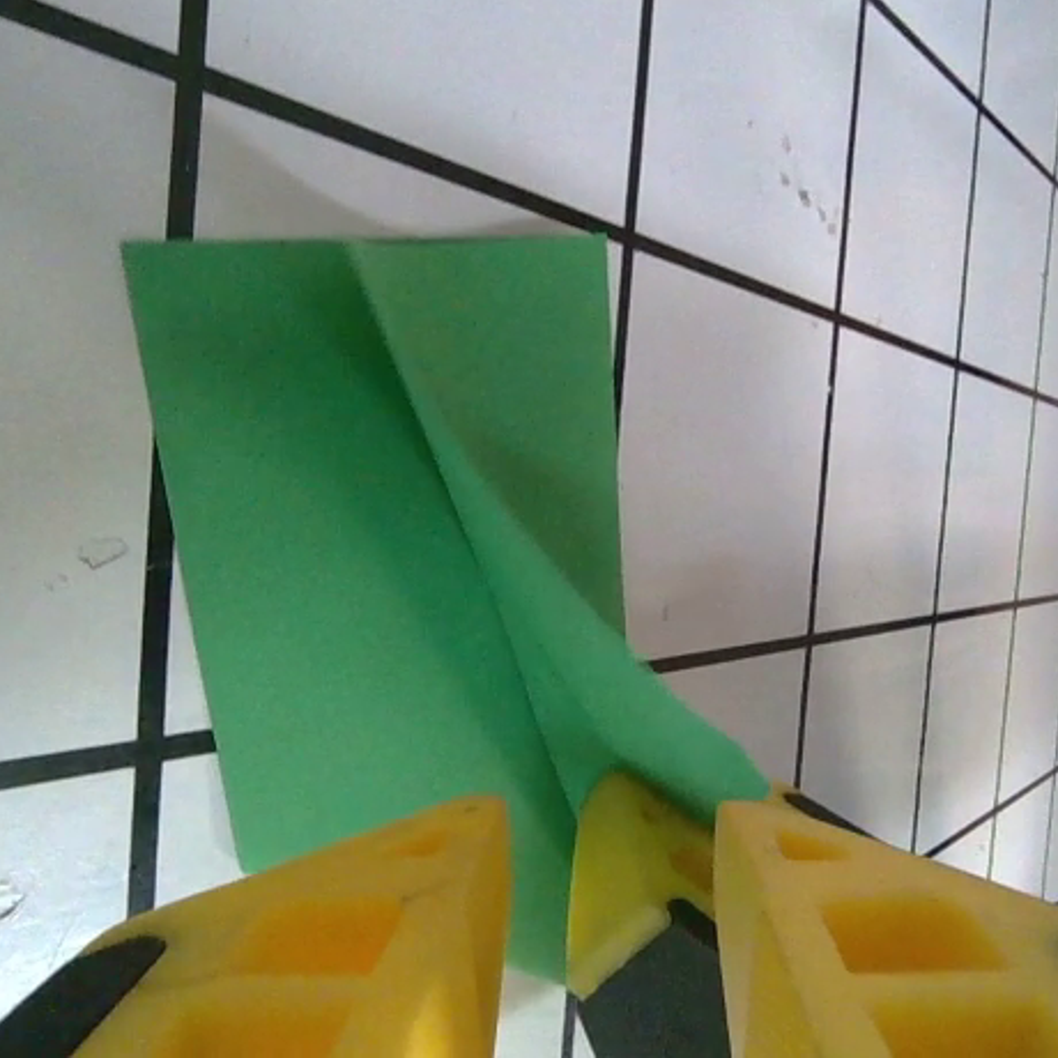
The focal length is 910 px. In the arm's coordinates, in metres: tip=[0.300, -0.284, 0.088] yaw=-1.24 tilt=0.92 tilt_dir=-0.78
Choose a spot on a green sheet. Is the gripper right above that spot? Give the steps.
Green sheet: pixel (385, 412)
Where the gripper would land: (231, 694)
Offset right in the image ~ 0.029 m
Offset up in the image ~ 0.045 m
Image right, in the arm's axes = (cos(yaw), sin(yaw)) = (cos(-1.24), sin(-1.24)) = (0.325, -0.946)
Image up, in the arm's axes = (-sin(yaw), cos(yaw)) = (0.946, 0.325)
Move = offset right * image right + offset up * image up = 0.029 * (0.325, -0.946) + 0.045 * (0.946, 0.325) = (0.052, -0.013) m
New position = tip + move = (0.300, -0.284) + (0.052, -0.013) = (0.352, -0.297) m
Distance to move = sqrt(0.052**2 + (-0.013)**2) = 0.054 m
Lined up (within 0.02 m)? 0.054 >= 0.02, so no
